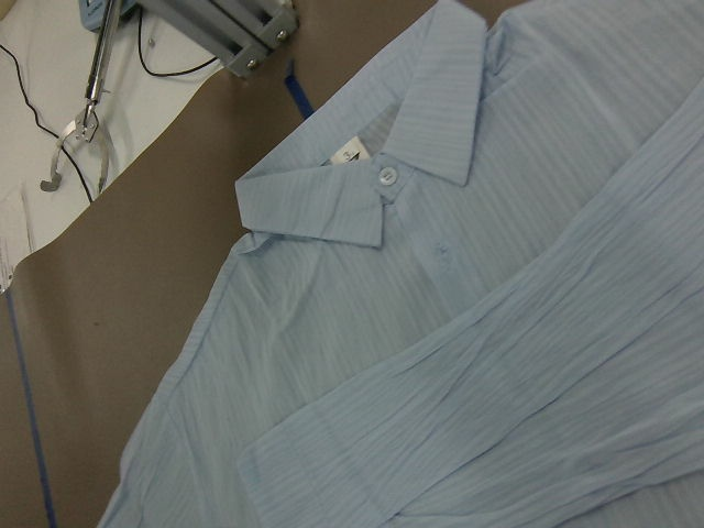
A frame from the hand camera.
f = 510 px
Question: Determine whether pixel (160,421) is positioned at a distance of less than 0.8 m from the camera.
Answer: Yes

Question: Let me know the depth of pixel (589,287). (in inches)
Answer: I'd say 10.6 in.

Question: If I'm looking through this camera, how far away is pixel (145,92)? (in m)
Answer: Depth: 0.654 m.

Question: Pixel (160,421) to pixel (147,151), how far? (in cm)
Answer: 24.1 cm

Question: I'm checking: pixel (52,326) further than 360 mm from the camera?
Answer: Yes

